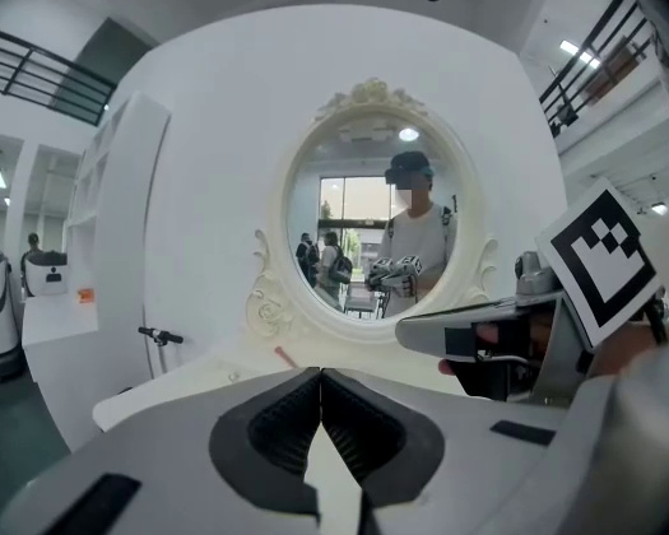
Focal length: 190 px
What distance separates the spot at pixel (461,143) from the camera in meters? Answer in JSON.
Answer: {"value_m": 0.400}
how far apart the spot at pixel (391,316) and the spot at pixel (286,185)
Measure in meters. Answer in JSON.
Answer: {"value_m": 0.448}
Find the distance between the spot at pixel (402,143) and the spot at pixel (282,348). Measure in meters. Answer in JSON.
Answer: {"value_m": 0.657}
